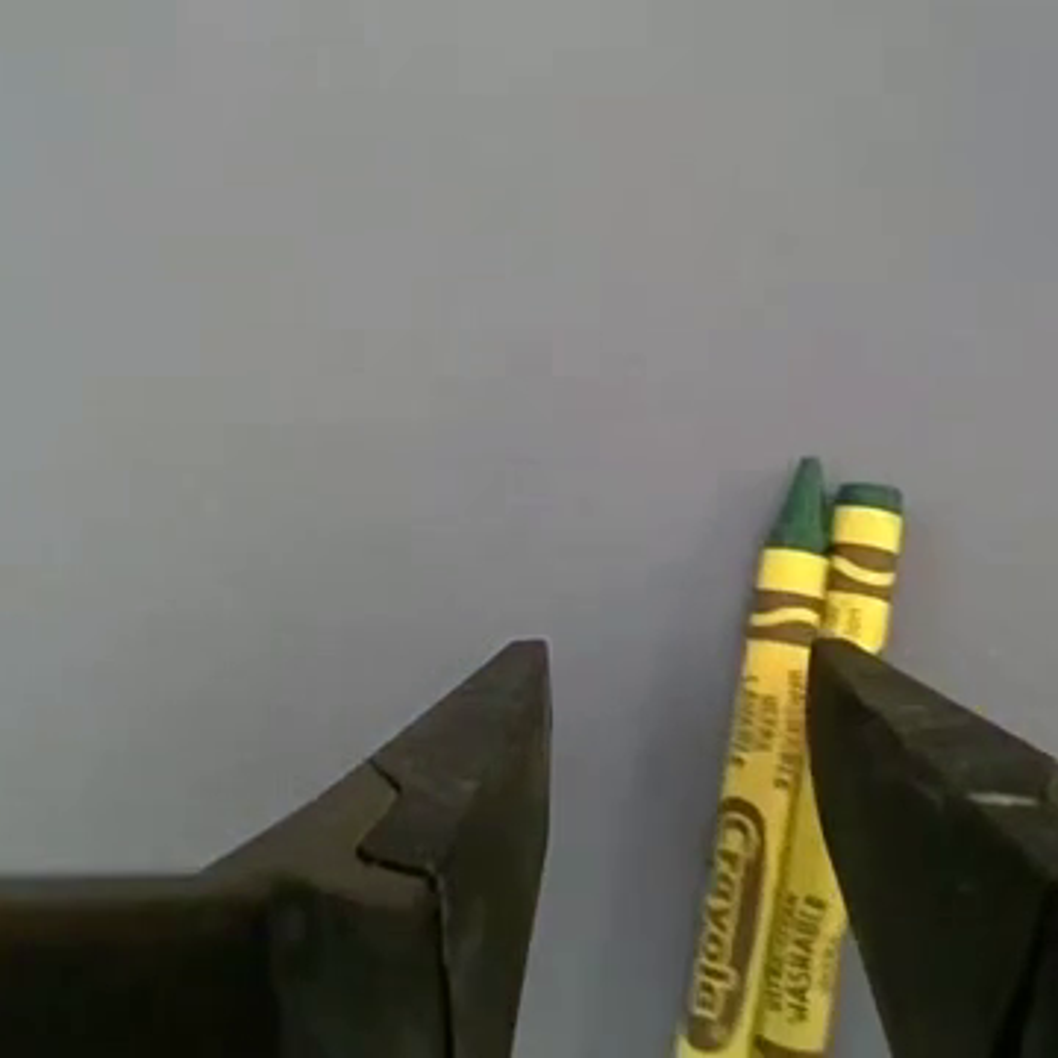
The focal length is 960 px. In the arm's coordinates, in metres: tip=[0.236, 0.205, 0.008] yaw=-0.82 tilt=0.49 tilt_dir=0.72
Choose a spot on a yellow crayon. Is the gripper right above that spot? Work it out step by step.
Yellow crayon: at (792, 571)
Going straight down, the gripper lands at: (674, 681)
Error right in the image ≈ 0.014 m
Error up in the image ≈ 0.014 m
Image right, in the arm's axes = (cos(yaw), sin(yaw)) = (cos(-0.82), sin(-0.82)) = (0.682, -0.731)
Image up, in the arm's axes = (-sin(yaw), cos(yaw)) = (0.731, 0.682)
Move = error right × image right + error up × image up = 0.014 × (0.682, -0.731) + 0.014 × (0.731, 0.682) = (0.020, -0.001) m
Goal = tip + move = (0.236, 0.205) + (0.020, -0.001) = (0.256, 0.204) m
Length of the move = √(0.020² + (-0.001)²) = 0.02002 m
Lined up (within 0.02 m)? 0.02002 ≥ 0.02, so no
